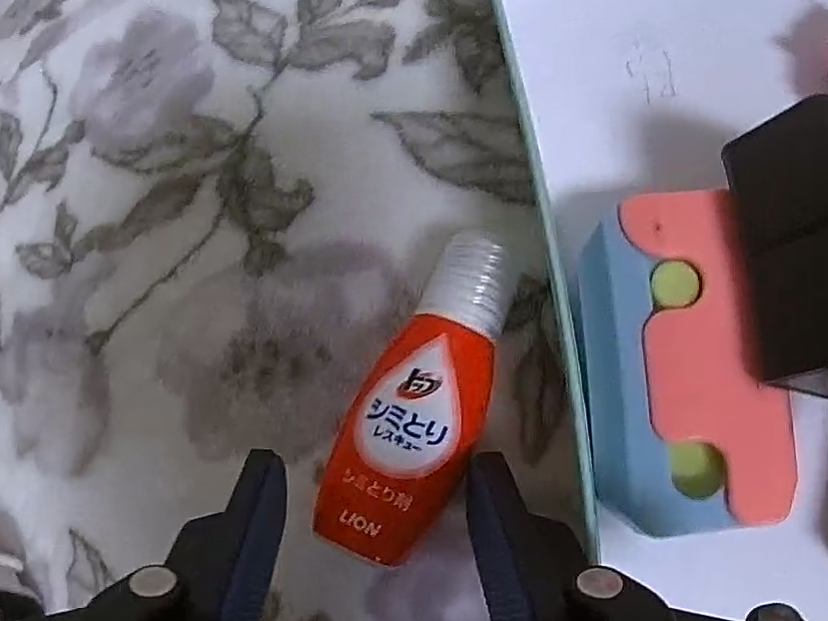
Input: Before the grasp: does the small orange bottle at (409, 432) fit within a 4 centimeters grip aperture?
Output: yes
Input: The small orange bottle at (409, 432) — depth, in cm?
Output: 11.5 centimeters
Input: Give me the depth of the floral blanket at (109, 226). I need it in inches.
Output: 7.3 inches
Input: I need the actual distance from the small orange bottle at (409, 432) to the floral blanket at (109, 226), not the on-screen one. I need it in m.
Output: 0.126 meters
